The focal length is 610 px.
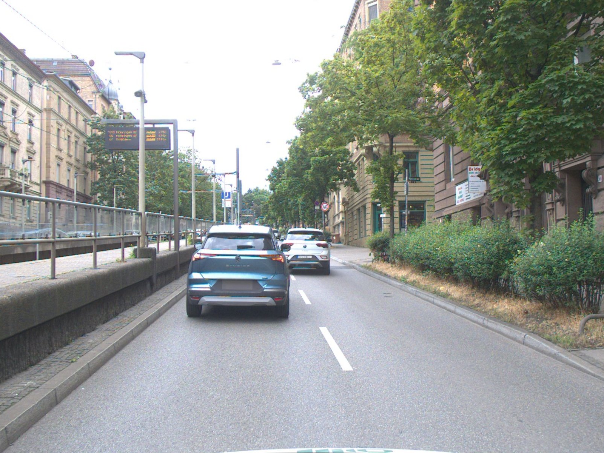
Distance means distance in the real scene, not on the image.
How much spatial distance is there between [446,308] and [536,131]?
4.29 metres

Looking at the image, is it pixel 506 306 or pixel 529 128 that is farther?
pixel 506 306

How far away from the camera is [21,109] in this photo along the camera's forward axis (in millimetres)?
53925

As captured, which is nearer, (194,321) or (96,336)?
(96,336)

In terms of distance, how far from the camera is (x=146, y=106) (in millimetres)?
12945

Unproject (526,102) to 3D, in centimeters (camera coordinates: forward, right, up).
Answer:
(947, 351, 185)

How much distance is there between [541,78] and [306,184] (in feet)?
122

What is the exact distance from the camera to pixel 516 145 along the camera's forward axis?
381 inches

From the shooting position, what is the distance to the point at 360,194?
156ft

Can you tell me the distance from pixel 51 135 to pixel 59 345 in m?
59.8

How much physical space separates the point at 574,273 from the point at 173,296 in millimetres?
7712

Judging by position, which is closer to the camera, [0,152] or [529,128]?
[529,128]

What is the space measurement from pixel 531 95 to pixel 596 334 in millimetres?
3684

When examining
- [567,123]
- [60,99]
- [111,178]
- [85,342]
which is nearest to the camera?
[85,342]

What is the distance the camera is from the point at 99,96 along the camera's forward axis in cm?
7932

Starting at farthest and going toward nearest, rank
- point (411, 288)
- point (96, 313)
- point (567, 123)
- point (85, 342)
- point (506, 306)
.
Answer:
point (411, 288), point (506, 306), point (567, 123), point (96, 313), point (85, 342)

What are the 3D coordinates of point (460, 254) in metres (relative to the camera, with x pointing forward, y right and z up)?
(12.00, 3.13, -0.52)

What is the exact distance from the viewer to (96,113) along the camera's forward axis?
79058mm

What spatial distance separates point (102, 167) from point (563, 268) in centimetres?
6869

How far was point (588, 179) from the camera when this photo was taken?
13.5m

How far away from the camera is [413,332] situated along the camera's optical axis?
9355mm

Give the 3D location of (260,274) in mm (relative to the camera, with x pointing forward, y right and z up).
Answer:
(9595, -652, -722)

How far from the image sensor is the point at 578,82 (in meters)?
8.72
